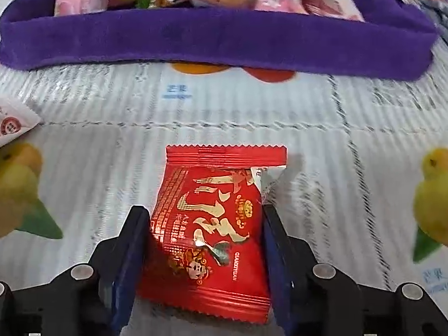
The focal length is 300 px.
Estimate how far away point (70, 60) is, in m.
0.197
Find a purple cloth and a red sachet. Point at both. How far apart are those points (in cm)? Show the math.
Purple cloth: at (390, 47), depth ≈ 16.1 cm
Red sachet: at (206, 265), depth ≈ 9.2 cm
Offset across the image ≈ 15.4 cm
Depth offset = 16.1 - 9.2 = 6.9 cm
Straight-line distance = √(offset across the image² + depth offset²) = √(15.4² + 6.9²) = 16.9 cm
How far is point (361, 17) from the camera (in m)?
0.194
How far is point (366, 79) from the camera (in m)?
0.179
